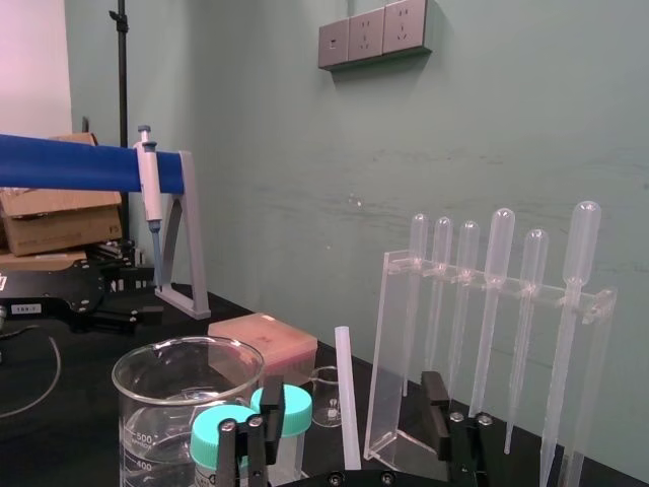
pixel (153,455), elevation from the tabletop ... 81 mm
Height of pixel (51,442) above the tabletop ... 0 mm
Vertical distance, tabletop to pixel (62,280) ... 130 mm
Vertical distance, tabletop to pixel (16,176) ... 218 mm
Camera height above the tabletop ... 241 mm
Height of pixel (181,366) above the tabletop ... 98 mm
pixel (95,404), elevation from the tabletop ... 0 mm
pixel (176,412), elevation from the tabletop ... 112 mm
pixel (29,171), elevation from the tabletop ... 225 mm
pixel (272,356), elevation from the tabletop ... 47 mm
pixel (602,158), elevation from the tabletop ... 300 mm
